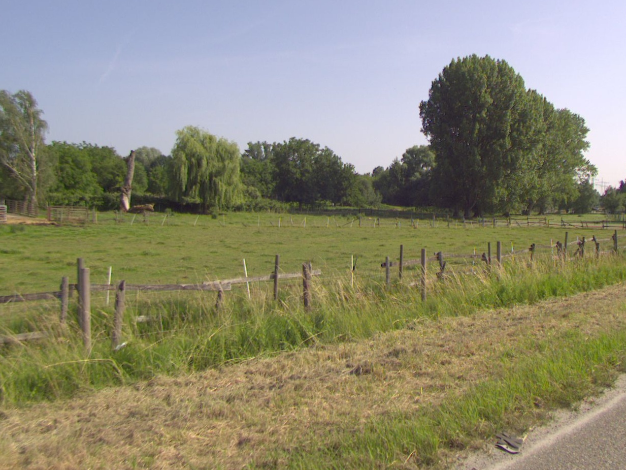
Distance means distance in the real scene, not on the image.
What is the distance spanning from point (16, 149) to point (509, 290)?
2498 inches

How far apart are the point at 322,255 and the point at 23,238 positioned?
853 inches

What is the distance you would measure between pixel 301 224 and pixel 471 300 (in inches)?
2157

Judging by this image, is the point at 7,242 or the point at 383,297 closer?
the point at 383,297

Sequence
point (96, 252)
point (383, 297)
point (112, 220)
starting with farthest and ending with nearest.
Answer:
point (112, 220) > point (96, 252) > point (383, 297)

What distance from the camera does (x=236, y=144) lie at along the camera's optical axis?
7876 centimetres

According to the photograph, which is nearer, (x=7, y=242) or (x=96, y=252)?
(x=96, y=252)

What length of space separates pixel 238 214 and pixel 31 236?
42035 mm

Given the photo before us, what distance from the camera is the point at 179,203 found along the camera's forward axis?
3152 inches

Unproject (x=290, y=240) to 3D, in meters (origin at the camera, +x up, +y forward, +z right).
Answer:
(-0.41, 42.37, -1.83)

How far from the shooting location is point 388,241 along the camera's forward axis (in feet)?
141

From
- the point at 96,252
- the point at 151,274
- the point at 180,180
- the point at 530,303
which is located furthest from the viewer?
the point at 180,180

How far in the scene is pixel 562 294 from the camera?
12464 mm

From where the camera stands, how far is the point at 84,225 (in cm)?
4774

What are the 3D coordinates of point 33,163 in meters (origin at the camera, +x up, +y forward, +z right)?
(8.18, 60.75, -33.12)

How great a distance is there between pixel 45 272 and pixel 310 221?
52801 millimetres

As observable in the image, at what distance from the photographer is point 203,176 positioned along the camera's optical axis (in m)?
74.5

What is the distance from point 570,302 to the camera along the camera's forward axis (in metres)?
10.2

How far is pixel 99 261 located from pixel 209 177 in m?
51.6

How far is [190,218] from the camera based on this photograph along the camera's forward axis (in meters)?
66.9

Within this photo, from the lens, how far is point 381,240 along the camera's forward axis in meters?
44.6

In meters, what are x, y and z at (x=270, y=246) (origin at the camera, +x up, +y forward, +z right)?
(-0.75, 36.66, -3.01)

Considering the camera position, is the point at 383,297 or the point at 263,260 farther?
the point at 263,260
